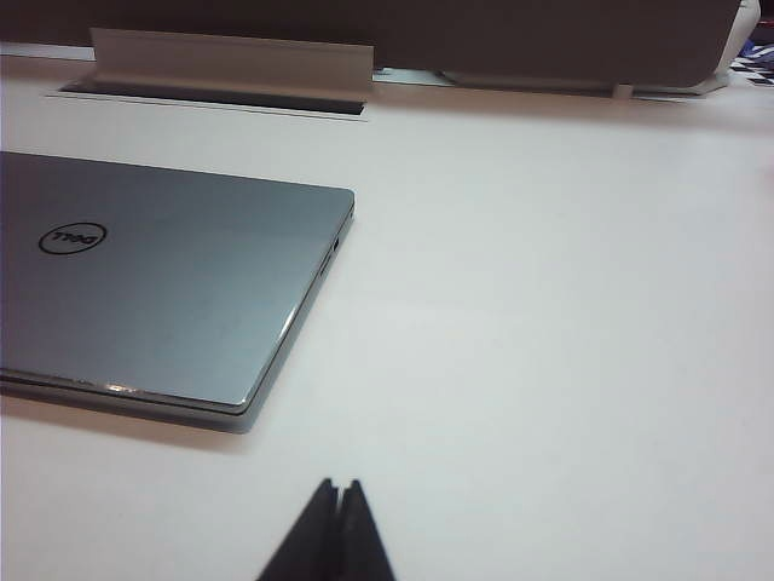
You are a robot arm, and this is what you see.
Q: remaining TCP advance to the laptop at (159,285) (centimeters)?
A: roughly 21.2 cm
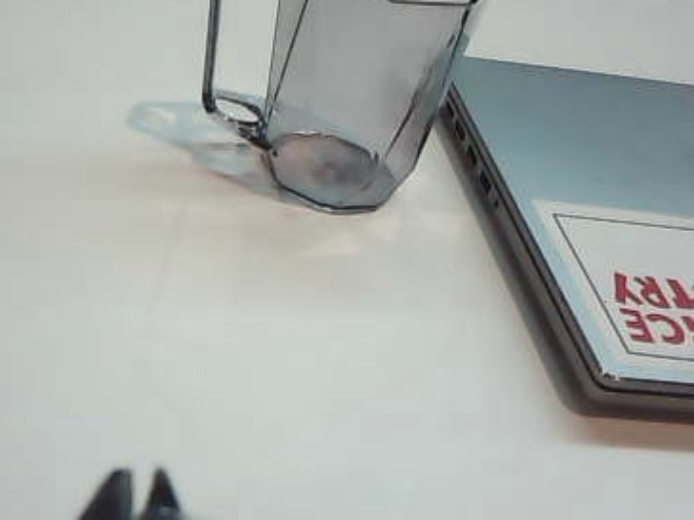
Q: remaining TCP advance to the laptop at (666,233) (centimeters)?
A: roughly 24.2 cm
